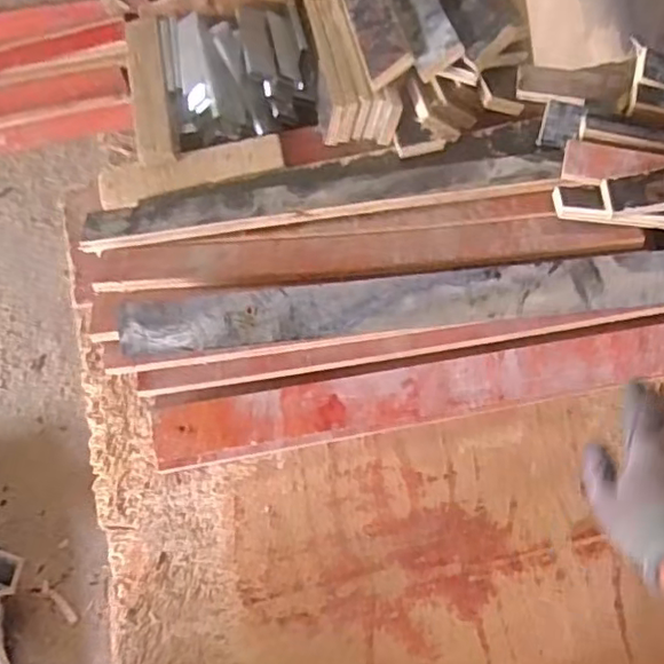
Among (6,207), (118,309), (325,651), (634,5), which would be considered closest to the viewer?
(325,651)

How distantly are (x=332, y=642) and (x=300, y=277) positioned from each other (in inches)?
13.34

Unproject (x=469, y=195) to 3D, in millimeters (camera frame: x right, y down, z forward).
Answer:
(139, -132, 661)

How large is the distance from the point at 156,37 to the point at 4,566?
0.904 metres

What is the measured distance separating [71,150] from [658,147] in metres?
1.423

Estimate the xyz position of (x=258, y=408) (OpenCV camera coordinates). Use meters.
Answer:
(-0.066, 0.073, 0.611)

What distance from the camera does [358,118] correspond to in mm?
725

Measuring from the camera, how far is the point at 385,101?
71.5 centimetres

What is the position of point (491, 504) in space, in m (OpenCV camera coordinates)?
(0.152, 0.163, 0.590)

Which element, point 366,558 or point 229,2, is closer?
point 366,558

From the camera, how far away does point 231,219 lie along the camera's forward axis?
2.203 feet

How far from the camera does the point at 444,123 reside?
27.48 inches

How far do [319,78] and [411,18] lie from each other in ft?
0.368

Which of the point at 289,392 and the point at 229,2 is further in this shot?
the point at 229,2

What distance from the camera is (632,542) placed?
420mm

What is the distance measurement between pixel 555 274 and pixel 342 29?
0.379 meters

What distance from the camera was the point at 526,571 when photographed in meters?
0.562

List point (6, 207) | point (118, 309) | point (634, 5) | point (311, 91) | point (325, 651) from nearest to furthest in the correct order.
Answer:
point (325, 651), point (118, 309), point (311, 91), point (634, 5), point (6, 207)

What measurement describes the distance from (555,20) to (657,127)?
0.775 metres

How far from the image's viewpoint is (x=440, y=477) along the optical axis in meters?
0.604

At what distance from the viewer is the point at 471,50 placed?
668mm

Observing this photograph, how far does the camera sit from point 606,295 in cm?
59.4
